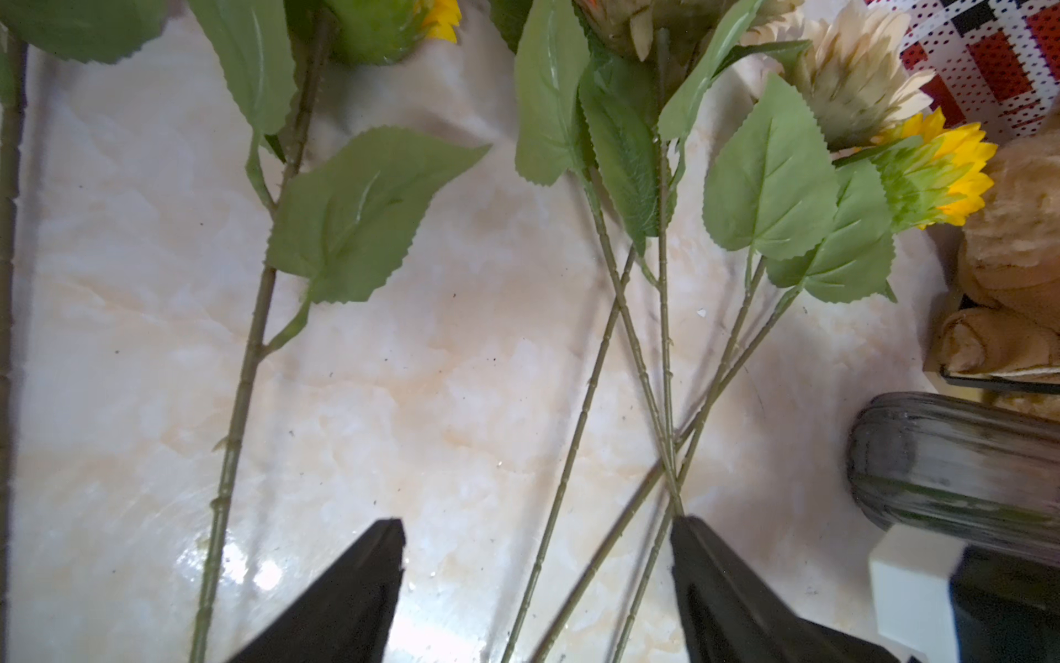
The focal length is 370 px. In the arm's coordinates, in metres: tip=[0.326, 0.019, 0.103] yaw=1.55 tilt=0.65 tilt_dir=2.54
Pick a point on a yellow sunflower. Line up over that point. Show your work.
Yellow sunflower: pixel (936, 183)
Where the gripper would land: (462, 451)
Gap right in the picture ≈ 0.289 m
Gap up in the picture ≈ 0.144 m
Picture right, in the arm's axes = (cos(yaw), sin(yaw)) = (cos(1.55), sin(1.55)) = (0.021, 1.000)
Picture up, in the arm's axes = (-sin(yaw), cos(yaw)) = (-1.000, 0.021)
Move = gap right × picture right + gap up × picture up = 0.289 × (0.021, 1.000) + 0.144 × (-1.000, 0.021) = (-0.138, 0.292) m
Goal = tip + move = (0.326, 0.019) + (-0.138, 0.292) = (0.188, 0.311) m
Distance to move = √((-0.138)² + 0.292²) = 0.323 m
Lined up before moving (within 0.02 m)? 0.323 ≥ 0.02, so no
